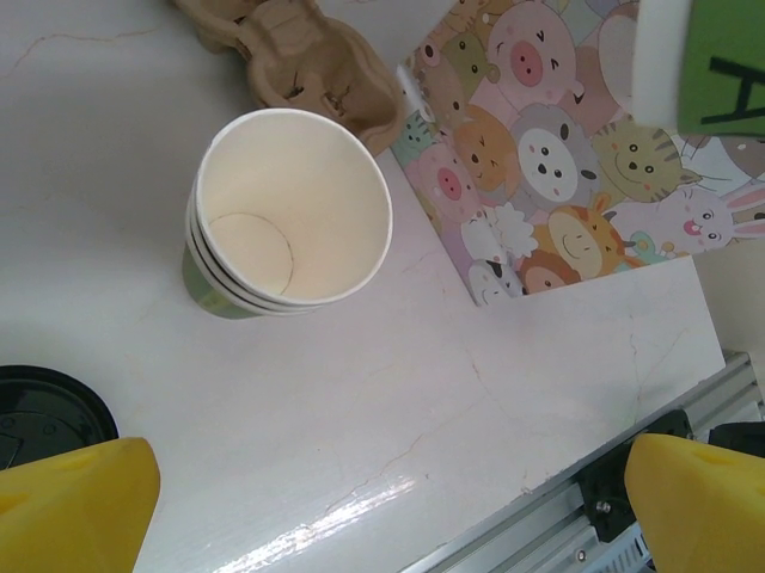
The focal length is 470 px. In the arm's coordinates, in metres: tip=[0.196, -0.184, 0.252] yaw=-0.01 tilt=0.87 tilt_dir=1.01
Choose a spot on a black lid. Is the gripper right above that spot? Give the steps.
Black lid: pixel (51, 414)
Where the gripper would land: (190, 429)
Gap right in the picture ≈ -0.071 m
Gap up in the picture ≈ 0.009 m
Picture right, in the arm's axes = (cos(yaw), sin(yaw)) = (cos(-0.01), sin(-0.01)) = (1.000, -0.010)
Picture up, in the arm's axes = (-sin(yaw), cos(yaw)) = (0.010, 1.000)
Move = gap right × picture right + gap up × picture up = -0.071 × (1.000, -0.010) + 0.009 × (0.010, 1.000) = (-0.071, 0.010) m
New position = tip + move = (0.196, -0.184) + (-0.071, 0.010) = (0.125, -0.174) m
Length of the move = √((-0.071)² + 0.010²) = 0.072 m
Lined up (within 0.02 m)? 0.072 ≥ 0.02, so no
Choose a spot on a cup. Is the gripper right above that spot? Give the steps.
Cup: pixel (291, 214)
Where the gripper would land: (190, 429)
Gap right in the picture ≈ 0.036 m
Gap up in the picture ≈ 0.126 m
Picture right, in the arm's axes = (cos(yaw), sin(yaw)) = (cos(-0.01), sin(-0.01)) = (1.000, -0.010)
Picture up, in the arm's axes = (-sin(yaw), cos(yaw)) = (0.010, 1.000)
Move = gap right × picture right + gap up × picture up = 0.036 × (1.000, -0.010) + 0.126 × (0.010, 1.000) = (0.037, 0.126) m
New position = tip + move = (0.196, -0.184) + (0.037, 0.126) = (0.233, -0.058) m
Length of the move = √(0.037² + 0.126²) = 0.131 m
Lined up (within 0.02 m)? 0.131 ≥ 0.02, so no
